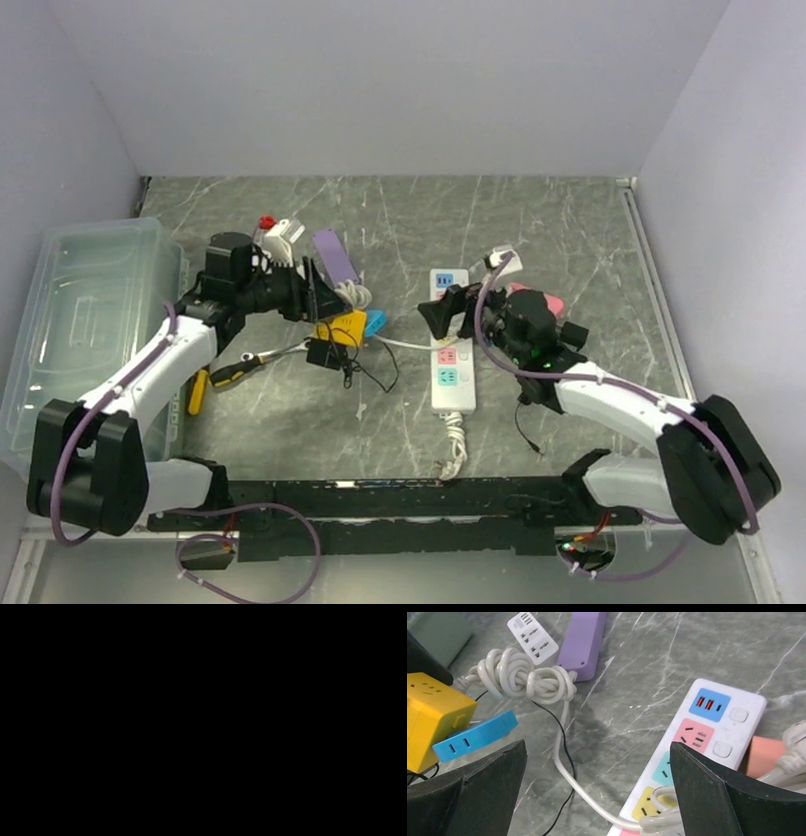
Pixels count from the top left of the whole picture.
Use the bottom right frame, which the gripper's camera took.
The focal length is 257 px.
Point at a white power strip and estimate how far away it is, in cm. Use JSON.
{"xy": [714, 723], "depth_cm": 26.6}
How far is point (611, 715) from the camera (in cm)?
34.8
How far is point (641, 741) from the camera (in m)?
0.315
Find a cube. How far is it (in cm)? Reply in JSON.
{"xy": [413, 723], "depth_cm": 19.5}
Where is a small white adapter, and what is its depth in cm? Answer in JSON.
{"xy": [531, 628], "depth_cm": 46.9}
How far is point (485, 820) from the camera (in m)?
0.100
